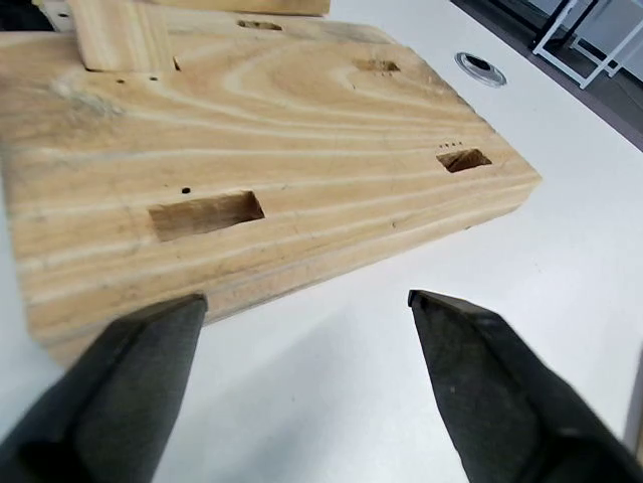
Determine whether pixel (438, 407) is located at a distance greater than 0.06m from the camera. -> yes
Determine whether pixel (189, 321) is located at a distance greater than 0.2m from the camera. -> no
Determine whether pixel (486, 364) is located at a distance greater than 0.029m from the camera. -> yes
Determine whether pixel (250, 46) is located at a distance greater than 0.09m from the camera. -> yes
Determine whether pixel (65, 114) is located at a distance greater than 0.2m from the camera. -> no
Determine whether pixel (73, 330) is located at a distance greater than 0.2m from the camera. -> no
